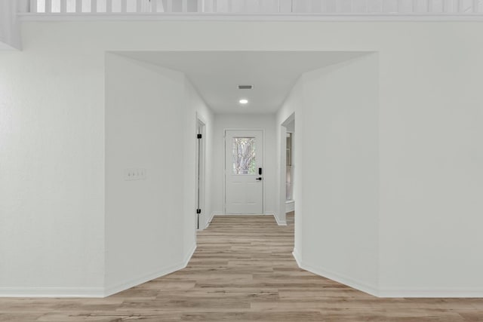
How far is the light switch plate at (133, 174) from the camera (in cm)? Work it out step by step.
Edges: (123, 174), (146, 174)
True size ≈ 23.3 cm
Size in the image = 146 − 123 = 23 px
Focal length ≈ 300 px
Depth = focal length × true size / size in the image = 300 × 23.3 / 23 = 303.9 cm
